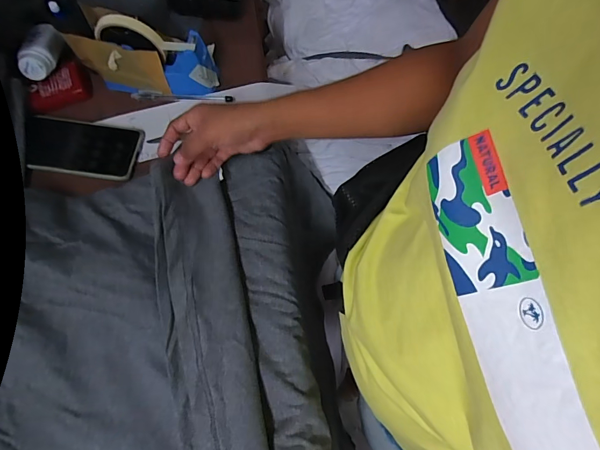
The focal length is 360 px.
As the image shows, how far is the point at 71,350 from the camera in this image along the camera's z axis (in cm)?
37.9

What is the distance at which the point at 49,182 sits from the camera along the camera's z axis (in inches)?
19.16

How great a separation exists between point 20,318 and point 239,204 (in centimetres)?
25.8

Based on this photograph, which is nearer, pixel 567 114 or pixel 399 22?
pixel 567 114

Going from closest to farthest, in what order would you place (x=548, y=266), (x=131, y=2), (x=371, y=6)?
(x=548, y=266)
(x=131, y=2)
(x=371, y=6)

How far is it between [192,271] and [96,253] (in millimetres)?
112

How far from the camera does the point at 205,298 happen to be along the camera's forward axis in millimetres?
399

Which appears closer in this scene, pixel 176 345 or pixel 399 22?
pixel 176 345

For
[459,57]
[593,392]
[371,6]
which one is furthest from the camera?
[371,6]

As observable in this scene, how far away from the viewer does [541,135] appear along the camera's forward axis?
16.5cm

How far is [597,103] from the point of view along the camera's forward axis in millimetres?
145

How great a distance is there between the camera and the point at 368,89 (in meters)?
0.372

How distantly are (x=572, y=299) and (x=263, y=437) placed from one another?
0.312 metres

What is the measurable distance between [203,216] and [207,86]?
0.679 feet

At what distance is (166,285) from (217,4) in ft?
1.489

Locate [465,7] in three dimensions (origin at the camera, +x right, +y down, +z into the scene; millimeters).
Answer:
(717, -940, 1568)

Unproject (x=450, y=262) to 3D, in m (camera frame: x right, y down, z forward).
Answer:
(0.079, 0.020, 0.191)

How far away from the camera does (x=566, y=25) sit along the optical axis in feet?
0.533

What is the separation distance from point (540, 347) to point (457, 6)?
181.1cm

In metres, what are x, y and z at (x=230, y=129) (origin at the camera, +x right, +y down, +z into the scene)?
(-0.073, -0.101, 0.385)

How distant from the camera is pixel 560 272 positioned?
0.151 meters

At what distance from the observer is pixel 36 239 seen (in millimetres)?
404

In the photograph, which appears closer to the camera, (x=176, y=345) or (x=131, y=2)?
(x=176, y=345)
